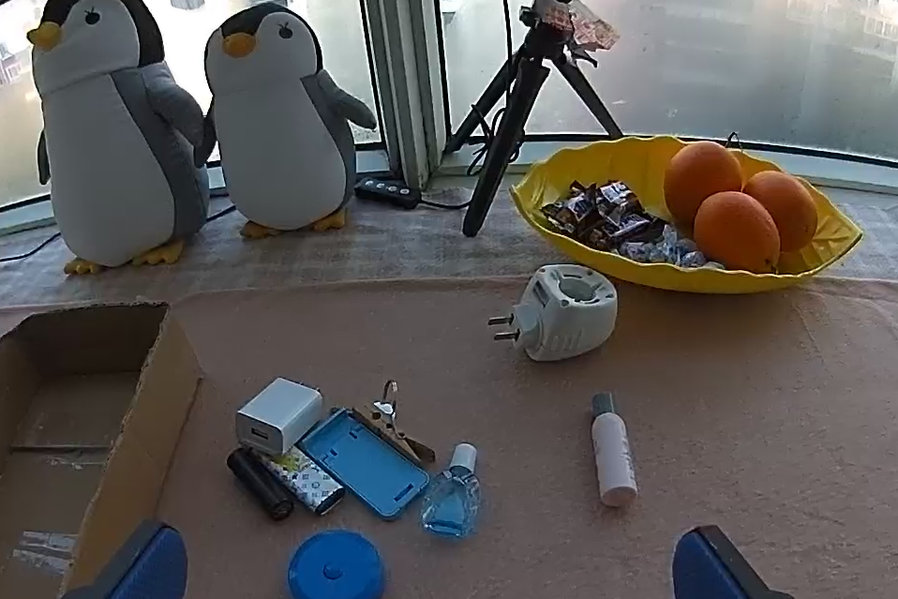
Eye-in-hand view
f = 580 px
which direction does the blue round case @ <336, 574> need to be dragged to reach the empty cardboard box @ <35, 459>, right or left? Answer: left
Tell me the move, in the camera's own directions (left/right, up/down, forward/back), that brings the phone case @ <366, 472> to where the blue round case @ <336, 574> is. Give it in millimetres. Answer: 10 mm left, 42 mm down, 54 mm back
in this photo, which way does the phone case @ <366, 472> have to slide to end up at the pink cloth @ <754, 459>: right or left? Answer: right
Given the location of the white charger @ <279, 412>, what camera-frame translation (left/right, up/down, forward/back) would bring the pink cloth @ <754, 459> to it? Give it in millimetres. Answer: 283 mm left, 29 mm up, 24 mm forward
